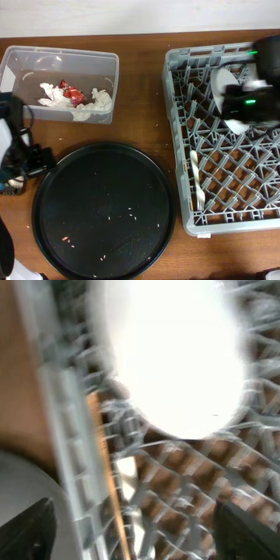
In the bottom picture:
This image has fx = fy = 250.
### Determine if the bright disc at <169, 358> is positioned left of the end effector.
No

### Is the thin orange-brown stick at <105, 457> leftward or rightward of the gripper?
Left

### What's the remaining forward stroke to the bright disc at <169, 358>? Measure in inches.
4.2 inches

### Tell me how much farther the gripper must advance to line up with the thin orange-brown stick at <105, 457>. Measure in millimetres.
206 millimetres

